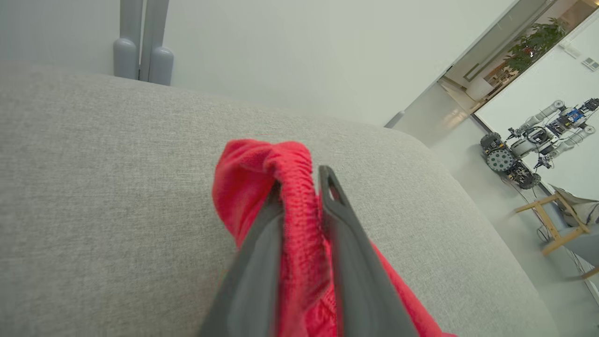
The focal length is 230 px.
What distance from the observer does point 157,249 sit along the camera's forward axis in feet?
0.44

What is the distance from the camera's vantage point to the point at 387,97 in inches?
36.22

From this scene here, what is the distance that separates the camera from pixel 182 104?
0.777ft

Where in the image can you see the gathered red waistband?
(262, 164)

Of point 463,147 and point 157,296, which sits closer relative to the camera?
point 157,296

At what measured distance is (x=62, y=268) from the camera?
10.9 centimetres

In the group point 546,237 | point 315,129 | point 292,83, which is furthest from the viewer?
point 546,237

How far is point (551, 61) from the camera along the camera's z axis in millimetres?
2714

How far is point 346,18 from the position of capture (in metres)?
0.58

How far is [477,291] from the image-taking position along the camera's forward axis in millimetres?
268

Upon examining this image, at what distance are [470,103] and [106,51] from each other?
4563mm

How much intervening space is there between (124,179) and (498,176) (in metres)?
2.98

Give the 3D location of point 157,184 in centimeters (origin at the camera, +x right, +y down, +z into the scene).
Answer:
(-10.0, 1.6, 16.1)

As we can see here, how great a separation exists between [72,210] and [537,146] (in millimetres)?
3162

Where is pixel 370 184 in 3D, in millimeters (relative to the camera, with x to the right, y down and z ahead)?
(92, 30, 294)

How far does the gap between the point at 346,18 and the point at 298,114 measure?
394mm

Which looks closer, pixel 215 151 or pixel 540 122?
pixel 215 151

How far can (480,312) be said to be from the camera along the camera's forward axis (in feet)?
0.81
